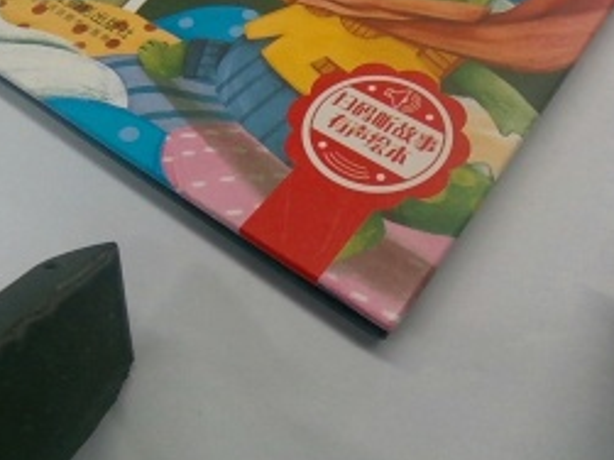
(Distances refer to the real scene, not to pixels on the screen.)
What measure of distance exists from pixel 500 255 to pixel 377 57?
0.178 feet

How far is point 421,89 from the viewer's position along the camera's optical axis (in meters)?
0.118

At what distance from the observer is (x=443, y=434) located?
0.288ft

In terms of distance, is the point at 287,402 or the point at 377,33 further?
the point at 377,33

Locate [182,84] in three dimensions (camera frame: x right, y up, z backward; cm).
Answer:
(-2.8, 3.3, -12.3)

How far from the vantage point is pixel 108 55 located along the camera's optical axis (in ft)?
0.423

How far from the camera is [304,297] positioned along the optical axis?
101mm

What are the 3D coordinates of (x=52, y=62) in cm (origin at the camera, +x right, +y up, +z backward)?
(-6.0, 3.9, -12.9)

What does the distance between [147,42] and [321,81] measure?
0.044 metres

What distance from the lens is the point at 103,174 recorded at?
0.386 feet

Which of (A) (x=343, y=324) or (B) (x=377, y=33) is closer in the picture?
(A) (x=343, y=324)

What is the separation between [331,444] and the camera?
88 mm

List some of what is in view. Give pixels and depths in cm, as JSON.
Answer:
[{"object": "red seal", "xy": [382, 138], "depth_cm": 11.1}, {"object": "book", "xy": [387, 309], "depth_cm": 9.4}]

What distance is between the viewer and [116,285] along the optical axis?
82mm

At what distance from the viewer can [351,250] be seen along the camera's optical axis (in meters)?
0.099

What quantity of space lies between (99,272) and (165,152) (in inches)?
1.65

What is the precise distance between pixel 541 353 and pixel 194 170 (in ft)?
0.249
